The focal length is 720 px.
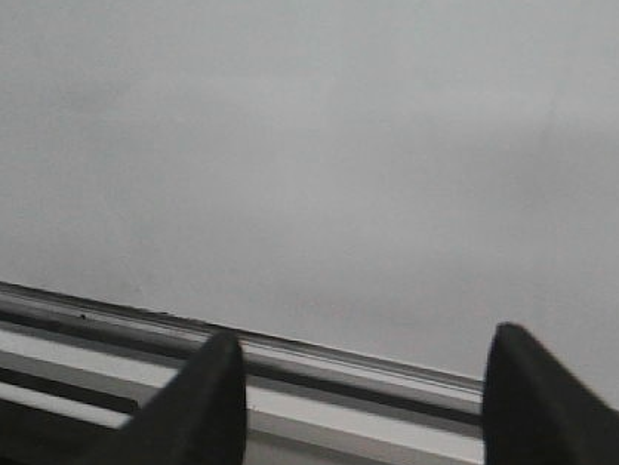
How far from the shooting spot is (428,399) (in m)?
0.33

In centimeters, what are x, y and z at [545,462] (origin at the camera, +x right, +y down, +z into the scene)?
(2.8, 2.7, 8.5)

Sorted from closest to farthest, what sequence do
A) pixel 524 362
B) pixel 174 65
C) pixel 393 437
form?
pixel 524 362 → pixel 174 65 → pixel 393 437

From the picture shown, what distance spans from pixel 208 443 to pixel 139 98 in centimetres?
21.8

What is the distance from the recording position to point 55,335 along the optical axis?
0.44m

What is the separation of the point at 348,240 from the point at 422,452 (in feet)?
0.42

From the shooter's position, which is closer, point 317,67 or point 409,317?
point 317,67

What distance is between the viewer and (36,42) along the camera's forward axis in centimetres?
29.0

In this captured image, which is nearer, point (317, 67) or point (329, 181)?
point (317, 67)

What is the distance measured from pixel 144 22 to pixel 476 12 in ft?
0.40

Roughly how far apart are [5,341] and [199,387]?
400mm

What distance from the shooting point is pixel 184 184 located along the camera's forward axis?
1.014 feet

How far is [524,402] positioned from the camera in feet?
0.30

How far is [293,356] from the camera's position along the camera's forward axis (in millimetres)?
353

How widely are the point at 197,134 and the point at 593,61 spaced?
15.2 centimetres

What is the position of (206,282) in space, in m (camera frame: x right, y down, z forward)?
(-0.048, 0.023, 0.346)

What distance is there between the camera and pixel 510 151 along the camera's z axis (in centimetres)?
23.6

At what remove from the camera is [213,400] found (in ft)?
0.31

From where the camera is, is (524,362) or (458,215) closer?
(524,362)

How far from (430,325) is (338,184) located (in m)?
0.08

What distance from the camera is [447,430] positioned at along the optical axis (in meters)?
0.35

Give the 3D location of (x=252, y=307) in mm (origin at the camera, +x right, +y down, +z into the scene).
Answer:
(-26, 35, 345)

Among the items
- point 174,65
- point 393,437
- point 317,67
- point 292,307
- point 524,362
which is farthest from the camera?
point 393,437
